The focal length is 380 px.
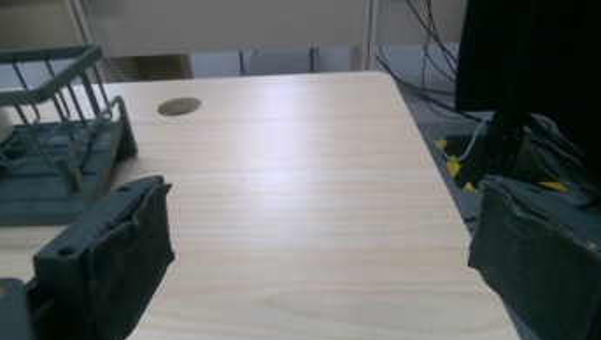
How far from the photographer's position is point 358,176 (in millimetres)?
308

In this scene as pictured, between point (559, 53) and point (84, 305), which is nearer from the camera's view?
point (84, 305)

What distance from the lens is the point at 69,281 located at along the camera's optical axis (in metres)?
0.061

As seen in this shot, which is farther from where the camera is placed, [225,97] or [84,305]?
[225,97]

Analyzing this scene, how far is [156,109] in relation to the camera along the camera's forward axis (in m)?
0.427

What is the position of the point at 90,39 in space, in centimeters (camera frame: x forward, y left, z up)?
(156.2, 88.9, 55.2)

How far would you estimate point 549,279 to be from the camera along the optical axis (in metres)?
0.073

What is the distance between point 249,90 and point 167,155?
156 mm

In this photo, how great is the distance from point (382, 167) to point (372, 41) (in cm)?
137.1

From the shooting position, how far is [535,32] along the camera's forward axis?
1129mm

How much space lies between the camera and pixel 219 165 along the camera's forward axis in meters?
0.327

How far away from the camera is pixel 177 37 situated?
5.216ft

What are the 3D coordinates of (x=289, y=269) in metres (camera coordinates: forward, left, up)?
(0.235, 0.007, -0.061)

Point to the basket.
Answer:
(20, 176)

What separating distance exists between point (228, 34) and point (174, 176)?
4.579ft

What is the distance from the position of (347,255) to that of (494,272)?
15.7 centimetres

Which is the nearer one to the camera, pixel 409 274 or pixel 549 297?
pixel 549 297

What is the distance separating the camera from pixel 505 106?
1305 millimetres
